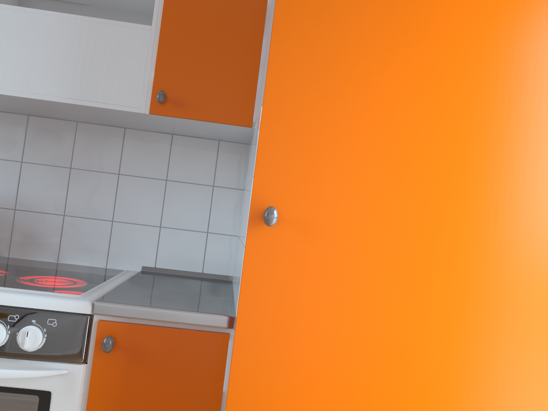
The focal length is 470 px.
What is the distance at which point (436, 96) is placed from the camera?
0.98 m

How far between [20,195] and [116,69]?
685 millimetres

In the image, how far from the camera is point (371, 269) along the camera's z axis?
3.17 ft

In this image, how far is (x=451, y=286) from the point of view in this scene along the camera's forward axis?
963mm

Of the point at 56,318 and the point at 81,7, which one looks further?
the point at 81,7

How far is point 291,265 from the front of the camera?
97 centimetres

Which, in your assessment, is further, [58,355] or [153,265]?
[153,265]

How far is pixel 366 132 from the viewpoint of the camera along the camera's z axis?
98 centimetres

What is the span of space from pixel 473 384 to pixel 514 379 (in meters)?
0.08

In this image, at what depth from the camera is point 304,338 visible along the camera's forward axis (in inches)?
37.9

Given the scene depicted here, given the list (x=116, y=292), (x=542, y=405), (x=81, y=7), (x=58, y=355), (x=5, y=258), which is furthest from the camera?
(x=81, y=7)

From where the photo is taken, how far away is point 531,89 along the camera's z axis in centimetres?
98

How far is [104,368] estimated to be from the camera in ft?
3.90

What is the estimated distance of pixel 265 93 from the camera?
99cm

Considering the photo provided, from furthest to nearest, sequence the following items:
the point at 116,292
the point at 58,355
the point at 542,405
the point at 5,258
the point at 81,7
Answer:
the point at 81,7 > the point at 5,258 > the point at 116,292 > the point at 58,355 > the point at 542,405

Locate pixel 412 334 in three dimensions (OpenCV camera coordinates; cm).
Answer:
(31, 27, 96)

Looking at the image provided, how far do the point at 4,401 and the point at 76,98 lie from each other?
35.3 inches

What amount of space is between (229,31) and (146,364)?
105 cm

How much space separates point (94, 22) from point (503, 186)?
4.27 feet

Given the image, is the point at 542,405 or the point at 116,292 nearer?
the point at 542,405

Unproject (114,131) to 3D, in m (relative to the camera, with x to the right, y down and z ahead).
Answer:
(-0.57, -0.27, 1.87)

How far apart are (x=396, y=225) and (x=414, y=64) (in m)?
0.33

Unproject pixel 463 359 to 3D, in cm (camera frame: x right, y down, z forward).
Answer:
(41, 32, 96)
